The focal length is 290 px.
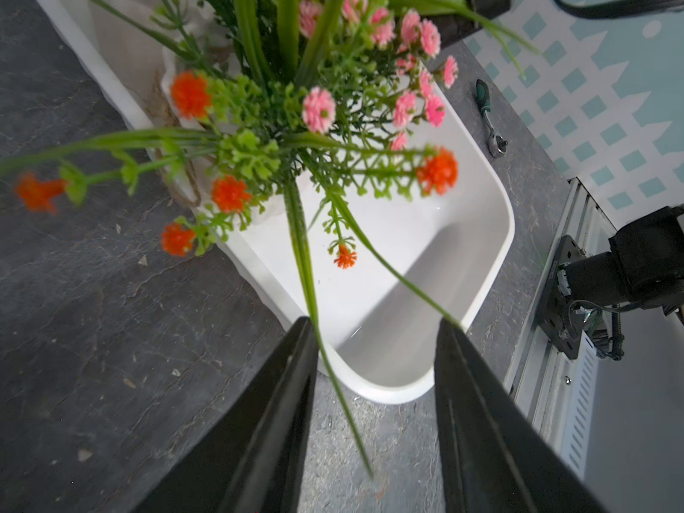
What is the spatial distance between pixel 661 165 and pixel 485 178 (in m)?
0.515

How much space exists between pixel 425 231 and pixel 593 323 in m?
0.277

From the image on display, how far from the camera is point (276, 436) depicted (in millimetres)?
63

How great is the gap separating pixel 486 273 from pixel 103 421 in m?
0.270

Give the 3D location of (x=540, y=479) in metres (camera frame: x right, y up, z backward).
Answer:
(0.034, -0.035, -0.048)

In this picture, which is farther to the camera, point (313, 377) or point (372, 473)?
point (372, 473)

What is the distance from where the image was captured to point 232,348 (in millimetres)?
199

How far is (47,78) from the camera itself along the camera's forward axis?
0.218m

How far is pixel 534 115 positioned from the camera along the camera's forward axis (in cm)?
56.0

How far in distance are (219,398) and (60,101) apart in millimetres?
230

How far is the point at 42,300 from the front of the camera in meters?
0.166

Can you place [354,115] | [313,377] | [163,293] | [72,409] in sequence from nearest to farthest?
1. [313,377]
2. [354,115]
3. [72,409]
4. [163,293]

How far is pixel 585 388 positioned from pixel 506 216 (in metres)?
0.284

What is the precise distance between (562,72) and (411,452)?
0.644m

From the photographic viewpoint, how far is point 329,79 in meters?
0.116

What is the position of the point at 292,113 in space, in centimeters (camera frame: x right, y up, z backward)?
(-1.9, 5.2, -11.0)

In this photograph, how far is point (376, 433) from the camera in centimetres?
22.7

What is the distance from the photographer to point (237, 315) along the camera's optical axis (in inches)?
8.25

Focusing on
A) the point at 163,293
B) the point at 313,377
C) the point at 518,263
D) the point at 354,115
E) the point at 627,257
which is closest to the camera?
the point at 313,377

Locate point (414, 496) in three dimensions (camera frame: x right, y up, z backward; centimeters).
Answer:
(5.7, -17.4, -22.5)

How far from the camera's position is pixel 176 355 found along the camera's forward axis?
18.4cm

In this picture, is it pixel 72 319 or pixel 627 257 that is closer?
pixel 72 319
